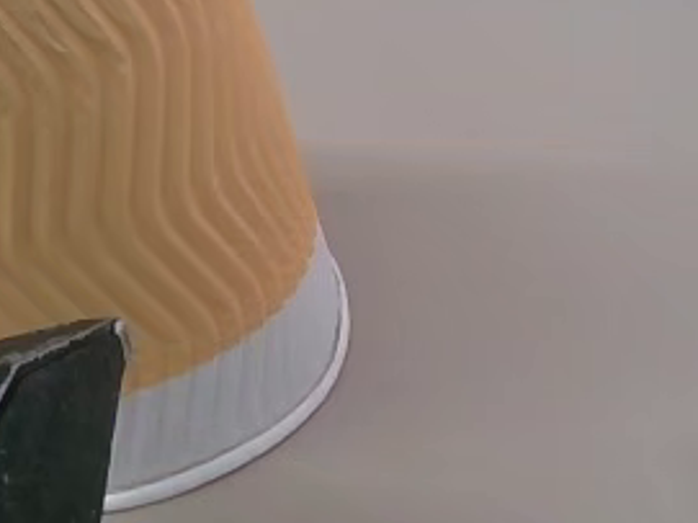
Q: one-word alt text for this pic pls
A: Cup
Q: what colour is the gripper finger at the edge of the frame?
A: It's black.
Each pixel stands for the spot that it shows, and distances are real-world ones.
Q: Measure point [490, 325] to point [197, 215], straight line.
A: Approximately 5 centimeters.
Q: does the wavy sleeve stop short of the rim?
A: Yes, there's a bare band between the sleeve and the rim.
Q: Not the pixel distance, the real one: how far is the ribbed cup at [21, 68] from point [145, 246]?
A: Approximately 3 centimeters.
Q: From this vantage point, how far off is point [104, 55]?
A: Approximately 12 centimeters.
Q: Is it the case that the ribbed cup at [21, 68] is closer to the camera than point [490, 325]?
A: Yes.
